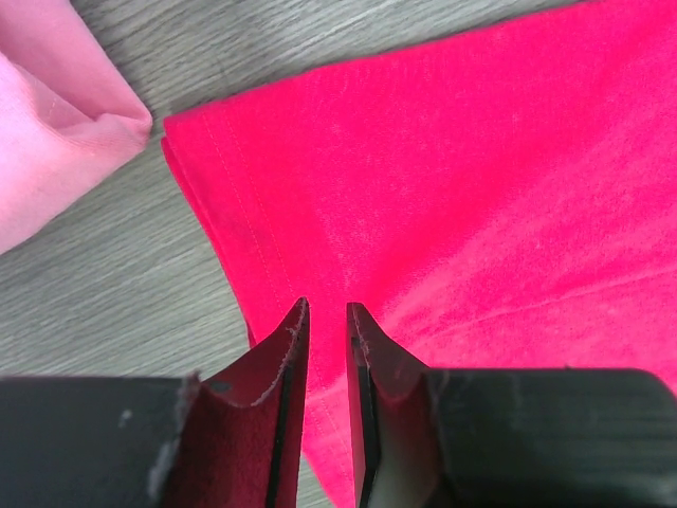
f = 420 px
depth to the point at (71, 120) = 0.124 meters
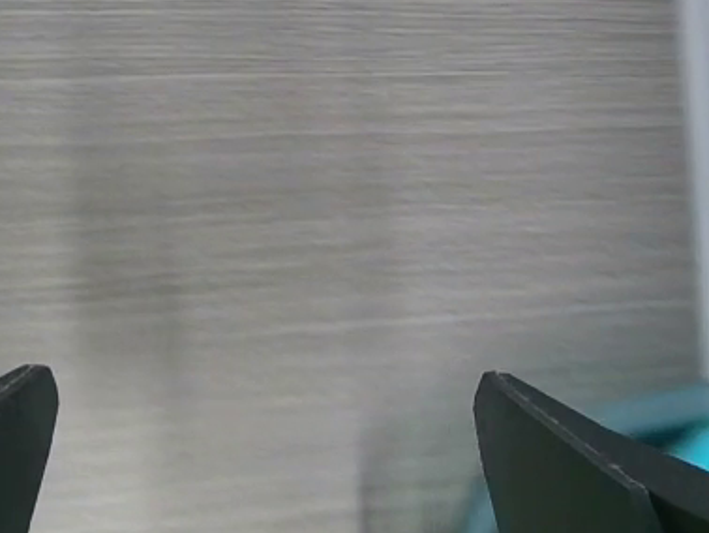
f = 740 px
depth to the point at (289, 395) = 0.359 meters
